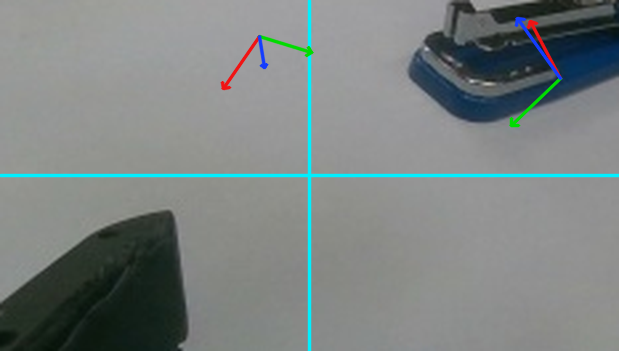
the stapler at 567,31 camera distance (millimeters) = 260
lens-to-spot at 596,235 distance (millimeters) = 192
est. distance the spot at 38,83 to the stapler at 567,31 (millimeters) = 242
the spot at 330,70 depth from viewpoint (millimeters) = 281
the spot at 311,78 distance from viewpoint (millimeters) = 275
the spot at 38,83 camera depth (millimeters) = 276
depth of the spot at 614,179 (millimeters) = 214
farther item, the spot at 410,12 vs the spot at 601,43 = spot at 410,12
